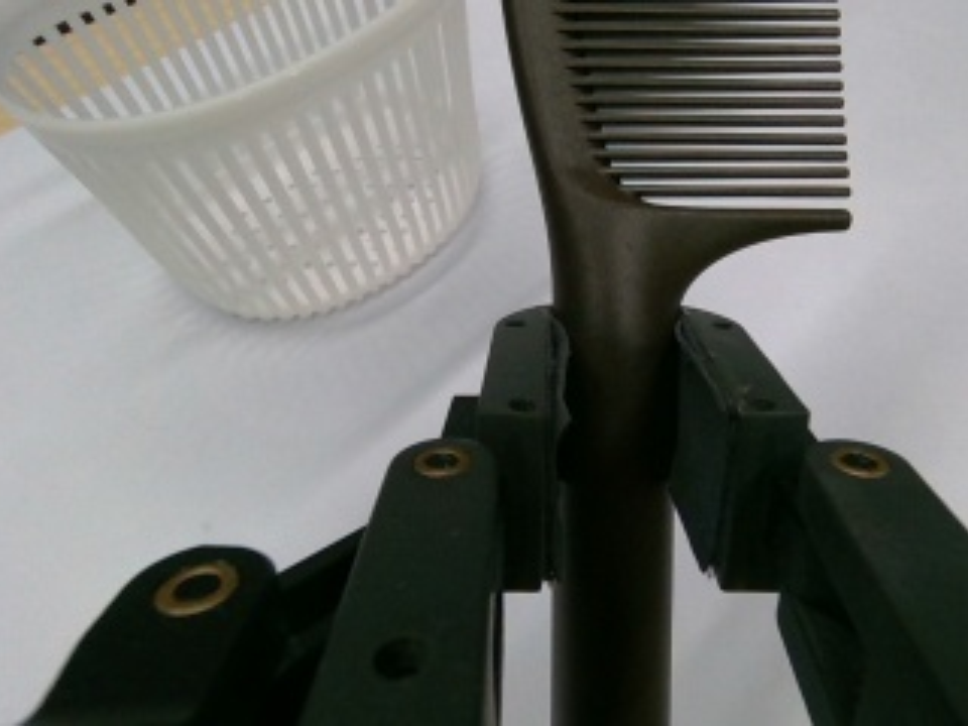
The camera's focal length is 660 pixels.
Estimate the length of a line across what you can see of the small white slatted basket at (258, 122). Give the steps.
True size ≈ 12.6 cm
Edge pixels: (58, 158), (479, 158)
Size in pixels = 479 − 58 = 421 px
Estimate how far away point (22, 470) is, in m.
0.20
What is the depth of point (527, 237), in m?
0.25
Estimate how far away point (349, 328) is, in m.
0.23
